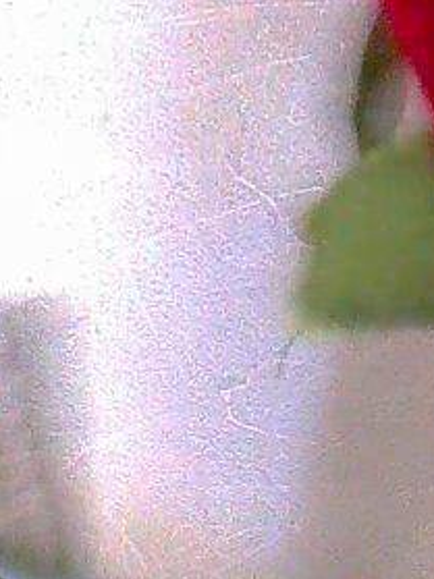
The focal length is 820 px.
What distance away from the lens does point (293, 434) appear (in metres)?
0.091

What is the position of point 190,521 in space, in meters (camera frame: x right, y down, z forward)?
(-0.003, 0.028, 0.097)

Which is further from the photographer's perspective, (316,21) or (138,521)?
(138,521)

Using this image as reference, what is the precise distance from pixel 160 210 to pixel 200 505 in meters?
0.035

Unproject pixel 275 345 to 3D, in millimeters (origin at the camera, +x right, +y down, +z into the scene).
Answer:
(6, 6, 89)

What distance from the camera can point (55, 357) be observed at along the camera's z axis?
9.4 centimetres

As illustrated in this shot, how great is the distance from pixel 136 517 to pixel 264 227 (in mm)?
39

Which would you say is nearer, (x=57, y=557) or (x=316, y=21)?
(x=316, y=21)

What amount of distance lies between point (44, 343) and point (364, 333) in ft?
0.117

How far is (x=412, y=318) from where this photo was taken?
3.13 inches

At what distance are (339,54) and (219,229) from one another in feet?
0.069

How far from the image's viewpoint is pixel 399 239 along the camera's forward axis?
0.076 m

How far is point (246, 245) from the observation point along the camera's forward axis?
8.6 cm

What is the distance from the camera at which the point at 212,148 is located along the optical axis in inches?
3.29

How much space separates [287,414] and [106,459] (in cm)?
2.2

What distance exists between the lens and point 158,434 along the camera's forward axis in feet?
0.310

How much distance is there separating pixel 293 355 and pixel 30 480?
1.42 inches

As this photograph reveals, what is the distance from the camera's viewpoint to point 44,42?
0.275 feet

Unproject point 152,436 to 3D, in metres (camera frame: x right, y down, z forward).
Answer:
(-0.007, 0.017, 0.095)

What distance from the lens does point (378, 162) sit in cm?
7.5
